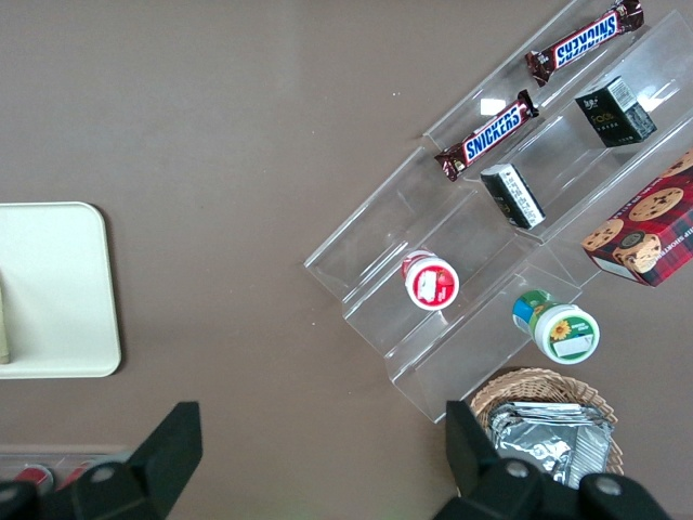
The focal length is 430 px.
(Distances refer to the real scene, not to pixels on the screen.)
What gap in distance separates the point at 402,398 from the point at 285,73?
18.98 inches

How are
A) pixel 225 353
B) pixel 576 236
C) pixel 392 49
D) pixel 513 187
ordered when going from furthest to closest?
pixel 225 353
pixel 392 49
pixel 576 236
pixel 513 187

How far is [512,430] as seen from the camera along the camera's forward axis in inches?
23.07

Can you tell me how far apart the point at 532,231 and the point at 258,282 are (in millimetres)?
362

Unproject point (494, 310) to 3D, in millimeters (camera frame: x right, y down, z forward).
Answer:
(164, 62, 500)

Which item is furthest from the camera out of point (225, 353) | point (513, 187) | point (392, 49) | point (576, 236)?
point (225, 353)

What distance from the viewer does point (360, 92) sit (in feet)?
1.850

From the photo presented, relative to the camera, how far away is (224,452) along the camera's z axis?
64.8 centimetres

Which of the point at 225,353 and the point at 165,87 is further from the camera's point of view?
the point at 225,353

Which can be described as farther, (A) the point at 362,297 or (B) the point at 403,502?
(B) the point at 403,502

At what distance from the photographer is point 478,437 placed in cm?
11.5

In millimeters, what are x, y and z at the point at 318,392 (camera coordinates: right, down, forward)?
(-51, 201, 634)

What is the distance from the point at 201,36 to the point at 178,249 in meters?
0.282

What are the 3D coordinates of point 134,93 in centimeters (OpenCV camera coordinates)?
(-28.6, -21.4, 56.7)

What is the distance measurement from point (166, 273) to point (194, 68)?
10.93 inches

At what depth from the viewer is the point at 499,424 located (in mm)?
586

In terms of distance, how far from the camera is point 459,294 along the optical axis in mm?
582

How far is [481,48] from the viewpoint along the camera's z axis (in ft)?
1.824

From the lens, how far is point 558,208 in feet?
1.877

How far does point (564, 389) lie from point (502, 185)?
338 millimetres

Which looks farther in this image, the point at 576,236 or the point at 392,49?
the point at 392,49

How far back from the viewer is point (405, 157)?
1.894ft

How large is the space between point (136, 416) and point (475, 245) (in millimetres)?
556
